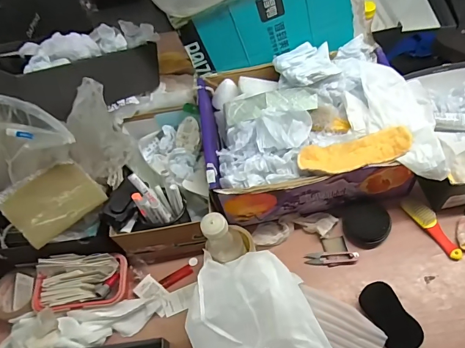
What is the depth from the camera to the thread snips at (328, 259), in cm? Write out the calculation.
Edges: (304, 260), (359, 258)
Physical size parallel to the image plane ≈ 10.8 cm
Size in the image = sqrt((359 - 304)^2 + (260 - 258)^2) = 55 px
Focal length ≈ 360 px
Depth = focal length * physical size / size in the image = 360 * 10.8 / 55 = 70.7 cm
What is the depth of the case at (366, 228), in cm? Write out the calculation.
Edges: (341, 225), (391, 225)
Physical size parallel to the image plane ≈ 10.0 cm
Size in the image = 391 - 341 = 50 px
Depth = focal length * physical size / size in the image = 360 * 10.0 / 50 = 72.0 cm
